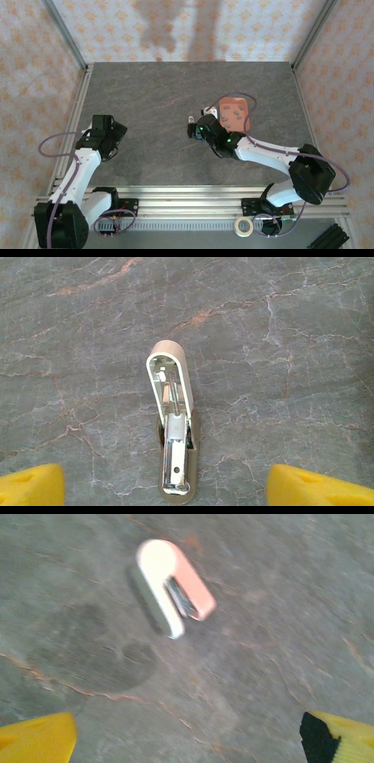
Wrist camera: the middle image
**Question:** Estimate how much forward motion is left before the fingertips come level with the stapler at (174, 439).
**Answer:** 87 mm.

